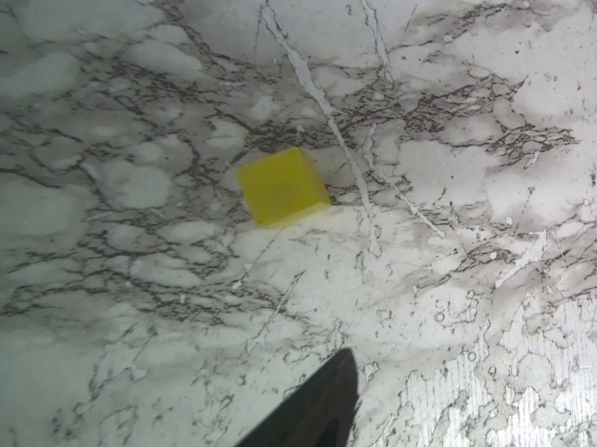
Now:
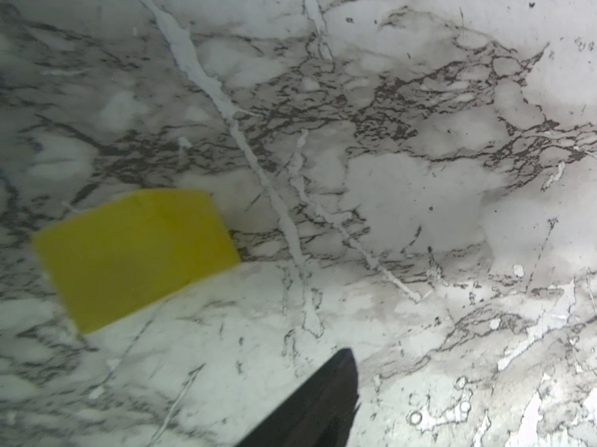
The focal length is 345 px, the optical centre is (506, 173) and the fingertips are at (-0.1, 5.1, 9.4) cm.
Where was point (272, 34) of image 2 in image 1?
[356, 64]
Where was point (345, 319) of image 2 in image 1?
[395, 246]
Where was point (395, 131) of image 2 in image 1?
[430, 127]
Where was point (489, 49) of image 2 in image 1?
[489, 78]
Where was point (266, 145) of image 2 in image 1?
[350, 132]
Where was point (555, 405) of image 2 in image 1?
[534, 315]
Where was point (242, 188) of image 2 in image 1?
[334, 158]
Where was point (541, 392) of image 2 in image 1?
[525, 305]
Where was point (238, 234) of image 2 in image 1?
[330, 187]
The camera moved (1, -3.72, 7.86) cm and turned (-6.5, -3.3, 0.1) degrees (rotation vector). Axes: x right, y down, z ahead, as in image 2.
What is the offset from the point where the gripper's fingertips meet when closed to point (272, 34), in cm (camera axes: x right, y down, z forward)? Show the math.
Same point in image 1: (356, 64)
Lens distortion: small
Without the rotation = (356, 64) rotated by (6.5, 3.3, -0.1) degrees = (373, 23)
Disparity in x = 373 - 272 = 101 px
Pixels from centre = 373 - 506 = -133 px
Depth = (focal length * move right - pixels from centre * move ahead) / disparity = (345 * 1 - (-133) * 7.86) / 101 = (345 - (-1045.38)) / 101 = 1390.38 / 101 = 13.8 cm
Right of the camera ≈ -9.4 cm
Down from the camera ≈ -5.3 cm
From the fingertips = (right, down, depth) - fingertips = (-9.4, -5.3, 13.8) - (-0.1, 5.1, 9.4) = (-9.3, -10.4, 4.4) cm
Between the fingers? no
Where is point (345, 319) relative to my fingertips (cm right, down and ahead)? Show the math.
Same point in image 1: (395, 246)
Lens distortion: small
Without the rotation = (395, 246) rotated by (6.5, 3.3, -0.1) degrees = (418, 205)
Disparity in y = 205 - 319 = -114 px
Pixels from centre = 205 - 173 = 32 px
Depth = (focal length * move down - pixels from centre * move ahead) / disparity = (345 * (-3.72) - 32 * 7.86) / (-114) = (-1283.4 - 251.52) / (-114) = -1534.92 / (-114) = 13.5 cm
Right of the camera ≈ -6.3 cm
Down from the camera ≈ 5.3 cm
From the fingertips = (right, down, depth) - fingertips = (-6.3, 5.3, 13.5) - (-0.1, 5.1, 9.4) = (-6.2, 0.2, 4.1) cm
Between the fingers? no
